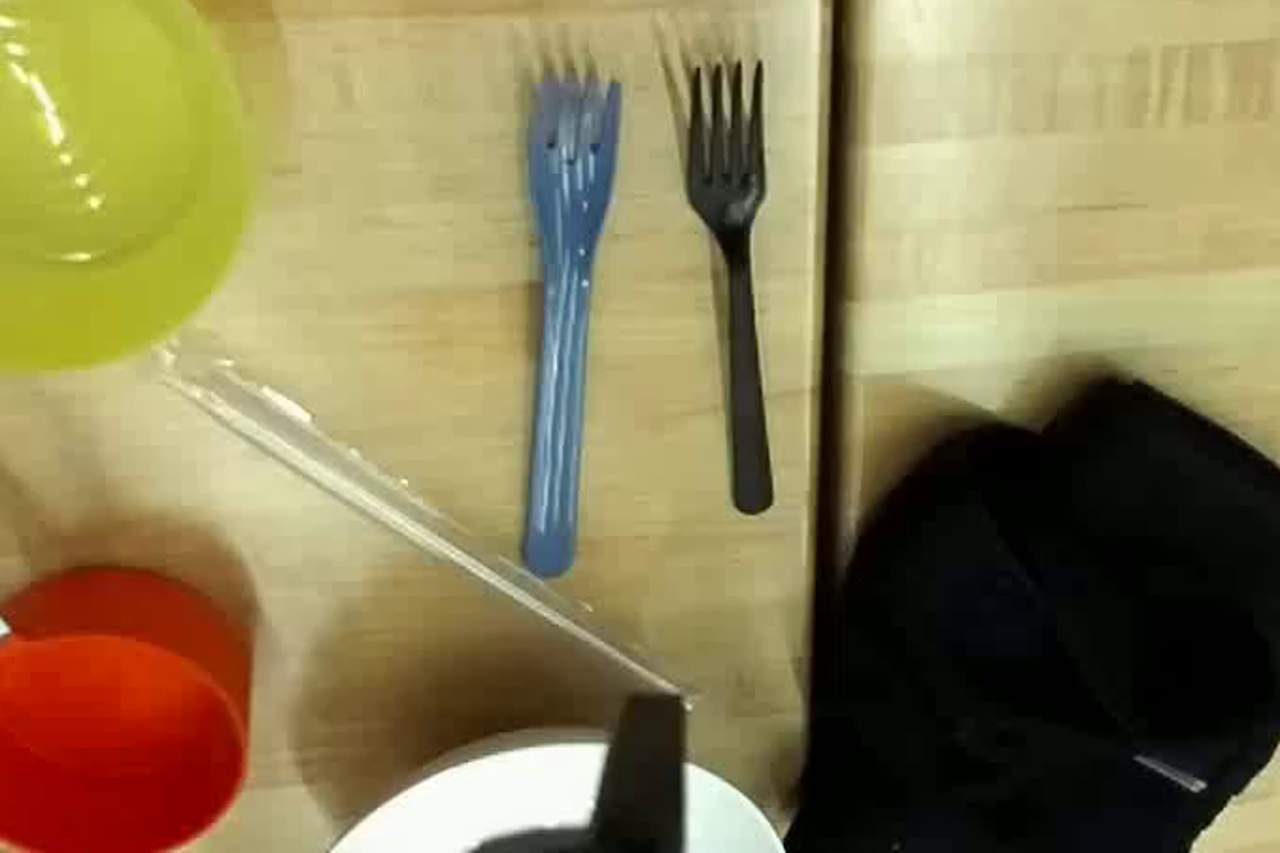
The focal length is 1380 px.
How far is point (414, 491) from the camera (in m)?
0.465
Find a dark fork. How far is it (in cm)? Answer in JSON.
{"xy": [727, 127], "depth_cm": 42.9}
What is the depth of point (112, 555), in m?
0.450
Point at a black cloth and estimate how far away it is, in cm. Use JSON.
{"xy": [1112, 595], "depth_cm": 49.2}
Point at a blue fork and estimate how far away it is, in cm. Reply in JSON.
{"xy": [576, 123], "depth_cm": 41.4}
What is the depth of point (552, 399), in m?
0.456
